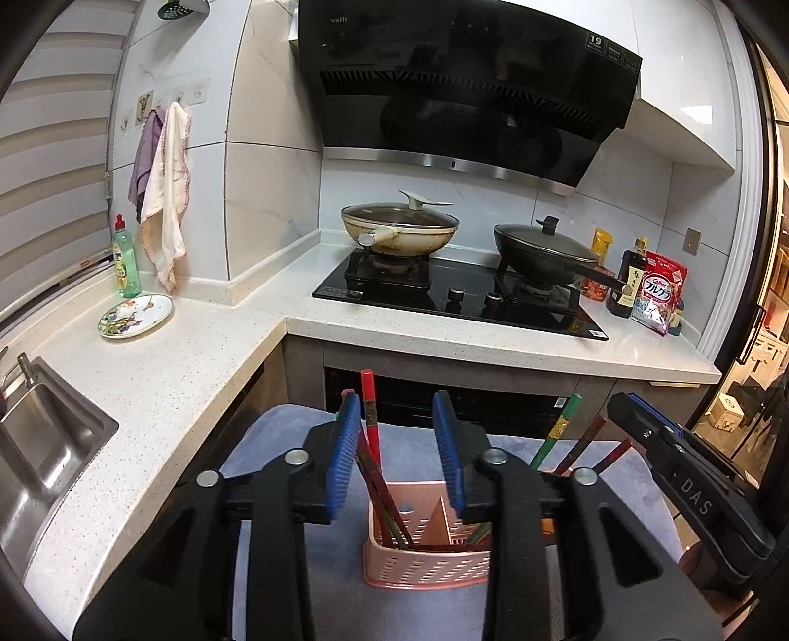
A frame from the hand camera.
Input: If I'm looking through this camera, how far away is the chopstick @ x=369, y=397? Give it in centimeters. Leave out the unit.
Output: 19.1
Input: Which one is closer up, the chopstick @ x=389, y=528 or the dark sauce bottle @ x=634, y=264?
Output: chopstick
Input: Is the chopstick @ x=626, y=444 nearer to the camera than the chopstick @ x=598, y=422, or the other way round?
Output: chopstick @ x=626, y=444
